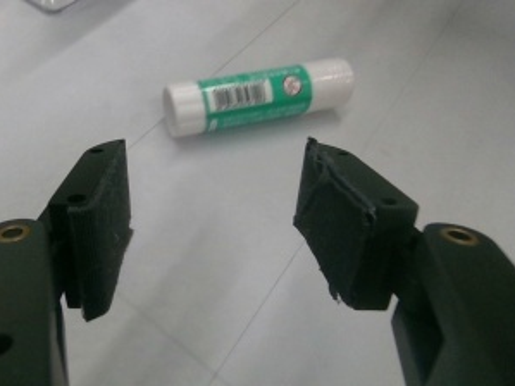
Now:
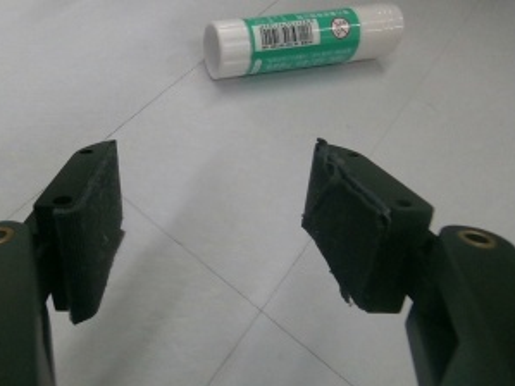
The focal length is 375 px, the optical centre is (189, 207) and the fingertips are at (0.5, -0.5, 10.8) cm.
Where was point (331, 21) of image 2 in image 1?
[283, 80]
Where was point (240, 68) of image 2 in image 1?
[196, 127]
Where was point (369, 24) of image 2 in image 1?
[320, 79]
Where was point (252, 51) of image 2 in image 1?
[207, 113]
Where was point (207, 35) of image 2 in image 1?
[165, 97]
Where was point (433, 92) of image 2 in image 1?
[388, 138]
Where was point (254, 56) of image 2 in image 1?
[208, 116]
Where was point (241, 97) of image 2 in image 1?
[201, 153]
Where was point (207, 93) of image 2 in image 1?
[168, 151]
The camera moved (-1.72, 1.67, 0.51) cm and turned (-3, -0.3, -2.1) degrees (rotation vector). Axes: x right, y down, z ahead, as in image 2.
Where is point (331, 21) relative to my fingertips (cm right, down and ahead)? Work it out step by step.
In image 1: (283, 80)
Lens distortion: small
Corrected for the turn = (283, 80) rotated by (3, 0.3, 2.1) degrees = (292, 61)
Parallax in y = 61 - 21 = 40 px
Pixels from centre = 61 - 207 = -146 px
Depth = (focal length · move down - pixels from centre · move ahead) / parallax = (375 · 1.67 - (-146) · 0.51) / 40 = (626.25 - (-74.46)) / 40 = 700.71 / 40 = 17.5 cm
Right of the camera = (x - centre x) · depth / focal length = (331 - 189) · 17.5 / 375 = 6.6 cm
Down from the camera = (y - centre y) · depth / focal length = (21 - 207) · 17.5 / 375 = -8.7 cm
From the fingertips = (right, down, depth) - fingertips = (6.6, -8.7, 17.5) - (0.5, -0.5, 10.8) = (6.1, -8.2, 6.7) cm
Would closing now pinch that exact spot? no
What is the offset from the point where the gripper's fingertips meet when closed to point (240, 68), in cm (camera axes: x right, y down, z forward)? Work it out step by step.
In image 1: (196, 127)
Lens distortion: small
Corrected for the turn = (196, 127) rotated by (3, 0.3, 2.1) degrees = (201, 107)
Parallax in x = 201 - 240 = -39 px
Pixels from centre = 201 - 189 = 12 px
Depth = (focal length · move right - pixels from centre · move ahead) / parallax = (375 · (-1.72) - 12 · 0.51) / (-39) = (-645 - 6.12) / (-39) = -651.12 / (-39) = 16.7 cm
Right of the camera = (x - centre x) · depth / focal length = (240 - 189) · 16.7 / 375 = 2.3 cm
Down from the camera = (y - centre y) · depth / focal length = (68 - 207) · 16.7 / 375 = -6.2 cm
From the fingertips = (right, down, depth) - fingertips = (2.3, -6.2, 16.7) - (0.5, -0.5, 10.8) = (1.8, -5.7, 5.9) cm
Would closing now pinch that exact spot? no
